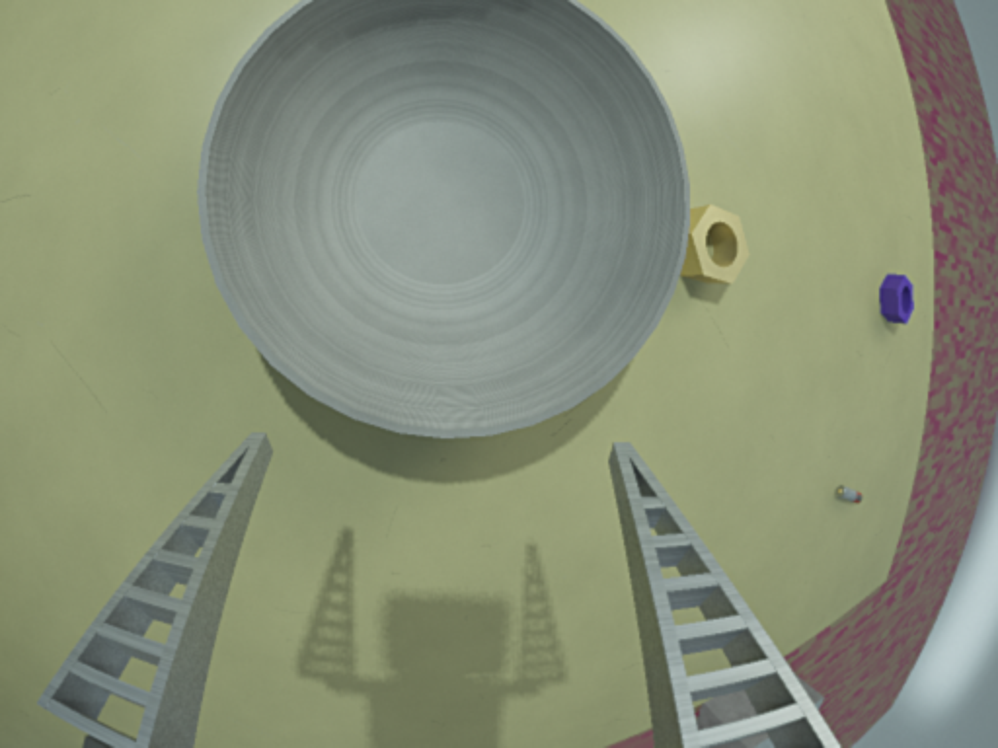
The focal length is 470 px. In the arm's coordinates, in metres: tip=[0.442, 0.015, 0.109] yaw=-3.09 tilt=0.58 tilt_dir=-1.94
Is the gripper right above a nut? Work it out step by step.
Nut: pixel (724, 246)
Going straight down, the gripper lands at: (399, 383)
Gap right in the image ≈ 0.177 m
Gap up in the image ≈ 0.069 m
Image right, in the arm's axes = (cos(yaw), sin(yaw)) = (cos(-3.09), sin(-3.09)) = (-0.999, -0.052)
Image up, in the arm's axes = (-sin(yaw), cos(yaw)) = (0.052, -0.999)
Move = gap right × image right + gap up × image up = 0.177 × (-0.999, -0.052) + 0.069 × (0.052, -0.999) = (-0.173, -0.078) m
New position = tip + move = (0.442, 0.015) + (-0.173, -0.078) = (0.269, -0.063) m
Distance to move = √((-0.173)² + (-0.078)²) = 0.190 m
Lined up (within 0.02 m)? 0.190 ≥ 0.02, so no
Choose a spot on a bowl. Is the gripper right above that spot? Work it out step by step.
Bowl: pixel (445, 207)
Going straight down, the gripper lands at: (399, 383)
Gap right in the image ≈ 0.021 m
Gap up in the image ≈ 0.072 m
Image right, in the arm's axes = (cos(yaw), sin(yaw)) = (cos(-3.09), sin(-3.09)) = (-0.999, -0.052)
Image up, in the arm's axes = (-sin(yaw), cos(yaw)) = (0.052, -0.999)
Move = gap right × image right + gap up × image up = 0.021 × (-0.999, -0.052) + 0.072 × (0.052, -0.999) = (-0.017, -0.073) m
New position = tip + move = (0.442, 0.015) + (-0.017, -0.073) = (0.425, -0.058) m
Distance to move = √((-0.017)² + (-0.073)²) = 0.075 m
Lined up (within 0.02 m)? 0.075 ≥ 0.02, so no
